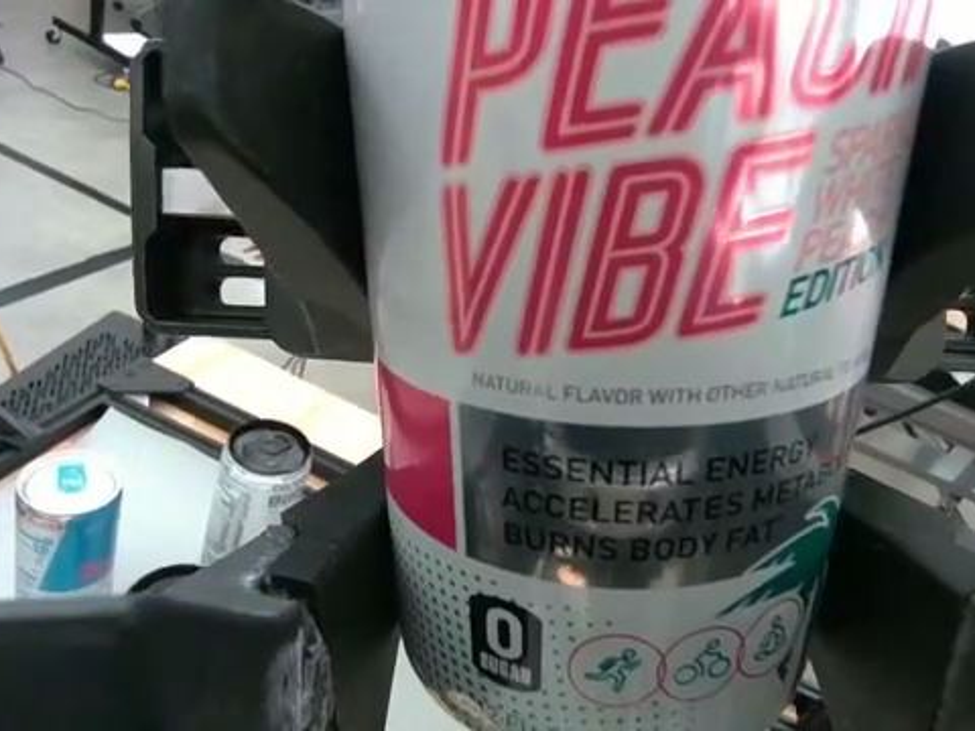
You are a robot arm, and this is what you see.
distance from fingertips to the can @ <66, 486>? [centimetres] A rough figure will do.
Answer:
approx. 39cm
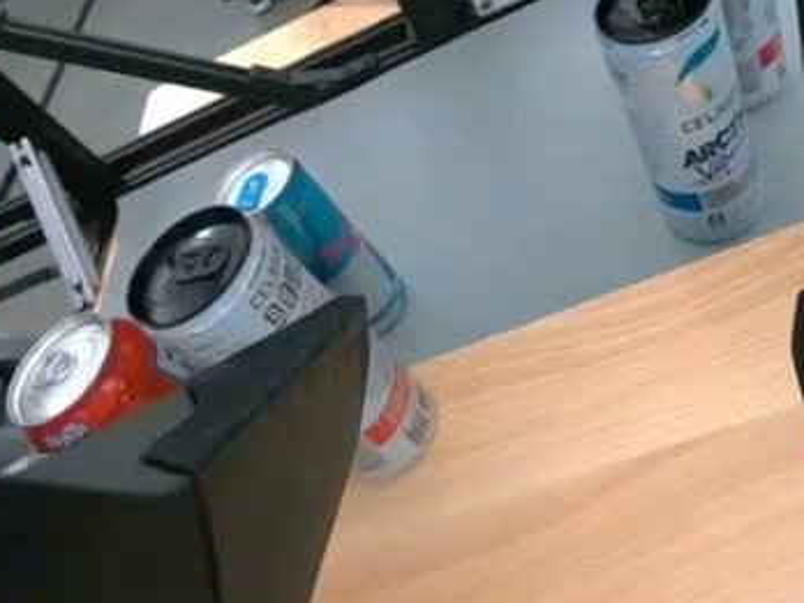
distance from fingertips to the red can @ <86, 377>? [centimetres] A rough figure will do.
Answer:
approx. 28cm
